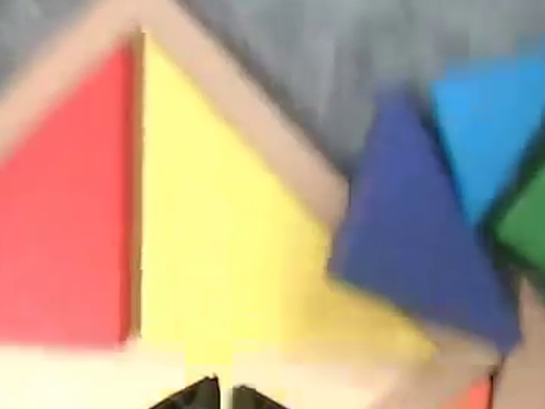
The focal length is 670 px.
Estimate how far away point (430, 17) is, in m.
0.149
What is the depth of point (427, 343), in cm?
15.6
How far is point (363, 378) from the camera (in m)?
0.161
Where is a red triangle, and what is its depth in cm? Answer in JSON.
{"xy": [19, 234], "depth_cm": 15.4}
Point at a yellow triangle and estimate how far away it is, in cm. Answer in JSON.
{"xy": [227, 251], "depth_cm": 15.4}
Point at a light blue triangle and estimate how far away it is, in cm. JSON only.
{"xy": [501, 94], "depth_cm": 14.3}
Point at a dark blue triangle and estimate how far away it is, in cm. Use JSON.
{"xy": [419, 234], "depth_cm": 14.7}
